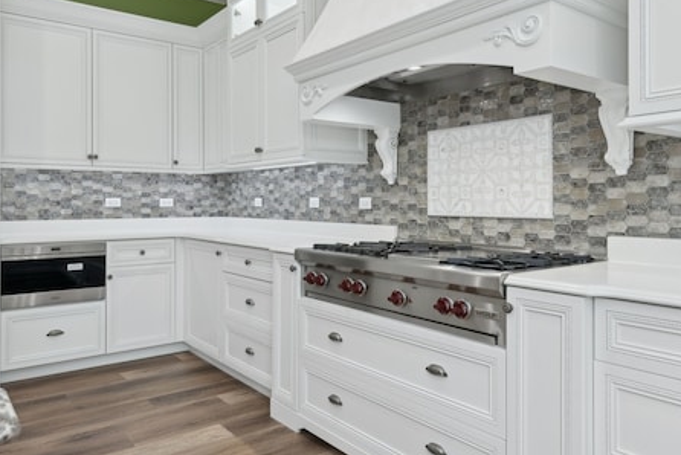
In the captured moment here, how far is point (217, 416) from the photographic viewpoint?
3093 millimetres

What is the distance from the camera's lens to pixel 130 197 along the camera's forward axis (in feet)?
15.1

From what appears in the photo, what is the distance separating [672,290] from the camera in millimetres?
1572

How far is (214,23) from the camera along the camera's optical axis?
4362mm

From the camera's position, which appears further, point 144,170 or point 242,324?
point 144,170

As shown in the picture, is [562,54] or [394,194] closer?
[562,54]

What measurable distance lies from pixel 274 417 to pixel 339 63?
6.02ft

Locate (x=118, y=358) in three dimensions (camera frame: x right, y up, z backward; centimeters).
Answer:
(-158, -92, -412)

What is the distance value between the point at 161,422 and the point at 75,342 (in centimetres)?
123

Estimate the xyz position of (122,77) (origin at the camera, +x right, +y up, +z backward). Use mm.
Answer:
(-1628, 1127, -4263)

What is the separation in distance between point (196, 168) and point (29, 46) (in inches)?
56.3

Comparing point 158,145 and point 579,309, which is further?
point 158,145

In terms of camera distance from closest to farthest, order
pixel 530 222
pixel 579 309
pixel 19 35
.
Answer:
pixel 579 309
pixel 530 222
pixel 19 35

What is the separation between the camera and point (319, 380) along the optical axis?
2.71 metres

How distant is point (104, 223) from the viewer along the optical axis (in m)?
4.48

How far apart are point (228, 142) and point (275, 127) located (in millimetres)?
715

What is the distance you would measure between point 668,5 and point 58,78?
3766mm

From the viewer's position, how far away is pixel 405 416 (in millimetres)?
2242

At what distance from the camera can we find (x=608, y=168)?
225 centimetres

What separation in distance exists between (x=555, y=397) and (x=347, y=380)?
102 cm

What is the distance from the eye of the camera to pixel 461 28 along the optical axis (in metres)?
2.08

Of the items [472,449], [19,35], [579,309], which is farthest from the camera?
[19,35]

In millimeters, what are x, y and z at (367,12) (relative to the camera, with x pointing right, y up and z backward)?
(118, 950, -2508)
